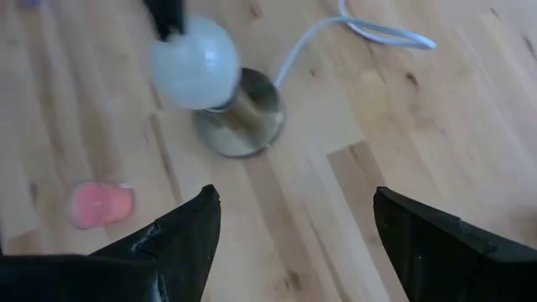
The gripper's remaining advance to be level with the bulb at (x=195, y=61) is 6.9 cm.
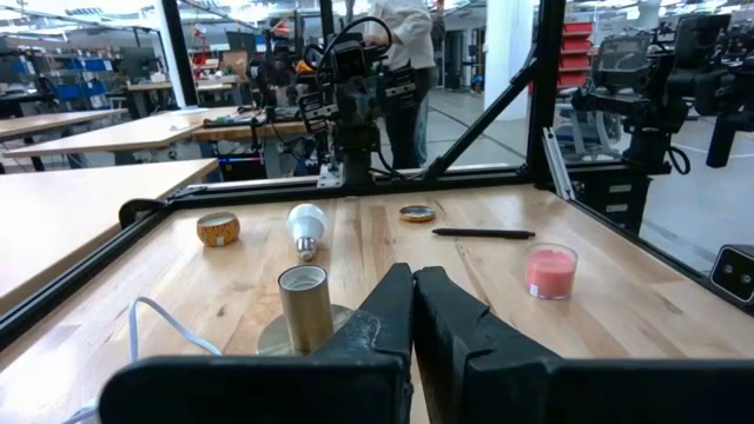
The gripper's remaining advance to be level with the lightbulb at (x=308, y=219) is 39.5 cm.
